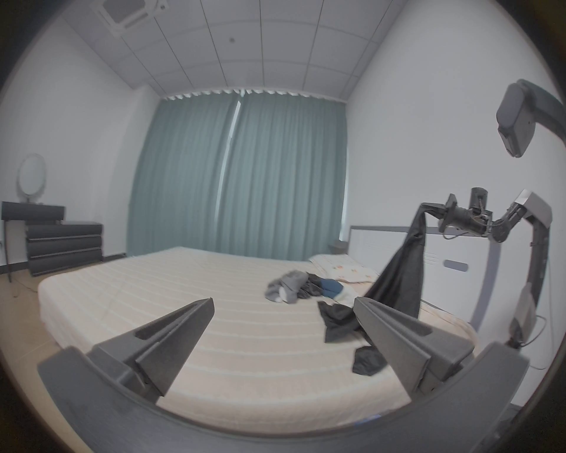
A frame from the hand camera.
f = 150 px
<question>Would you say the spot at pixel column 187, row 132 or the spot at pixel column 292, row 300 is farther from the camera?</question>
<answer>My answer is the spot at pixel column 187, row 132.</answer>
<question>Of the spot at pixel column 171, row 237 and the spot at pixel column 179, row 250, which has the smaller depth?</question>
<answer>The spot at pixel column 179, row 250.</answer>
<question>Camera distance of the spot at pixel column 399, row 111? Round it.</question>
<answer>About 0.9 m from the camera.</answer>
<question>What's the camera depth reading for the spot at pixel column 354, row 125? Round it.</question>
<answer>About 1.7 m from the camera.</answer>
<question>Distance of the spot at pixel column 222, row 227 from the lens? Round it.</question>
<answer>About 1.9 m.</answer>
